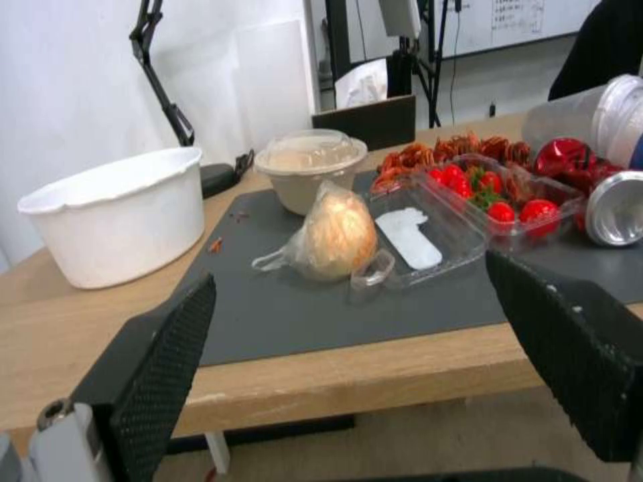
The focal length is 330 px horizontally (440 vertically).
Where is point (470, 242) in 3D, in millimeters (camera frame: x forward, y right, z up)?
(323, 149, 3)

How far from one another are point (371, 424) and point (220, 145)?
0.851 m

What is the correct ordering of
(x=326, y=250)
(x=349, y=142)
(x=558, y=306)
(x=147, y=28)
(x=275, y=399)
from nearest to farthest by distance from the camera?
(x=558, y=306), (x=275, y=399), (x=326, y=250), (x=349, y=142), (x=147, y=28)

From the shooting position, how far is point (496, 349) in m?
0.223

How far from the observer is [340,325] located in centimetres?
27.6

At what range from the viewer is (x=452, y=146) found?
0.546 metres

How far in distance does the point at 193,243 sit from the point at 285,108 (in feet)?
1.317

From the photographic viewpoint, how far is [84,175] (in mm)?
506

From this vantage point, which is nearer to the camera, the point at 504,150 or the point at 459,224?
the point at 459,224

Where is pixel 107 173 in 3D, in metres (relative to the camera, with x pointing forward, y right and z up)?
(0.529, -0.351, 0.091)

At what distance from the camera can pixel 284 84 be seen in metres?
0.754

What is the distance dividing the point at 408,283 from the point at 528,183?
19.7 centimetres

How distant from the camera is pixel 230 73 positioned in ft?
2.552

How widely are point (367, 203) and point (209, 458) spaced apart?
1060 millimetres

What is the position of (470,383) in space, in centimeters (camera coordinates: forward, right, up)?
(22.0, 10.1, -7.0)

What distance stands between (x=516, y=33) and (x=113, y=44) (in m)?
2.634

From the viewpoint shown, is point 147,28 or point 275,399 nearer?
point 275,399

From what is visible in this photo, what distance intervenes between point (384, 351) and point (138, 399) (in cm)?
19.3

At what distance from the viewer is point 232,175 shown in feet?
2.280

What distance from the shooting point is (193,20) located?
0.748 meters

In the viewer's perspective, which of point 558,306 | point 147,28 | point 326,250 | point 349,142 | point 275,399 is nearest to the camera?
point 558,306

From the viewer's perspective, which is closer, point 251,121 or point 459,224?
point 459,224

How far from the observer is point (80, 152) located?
2.718 feet
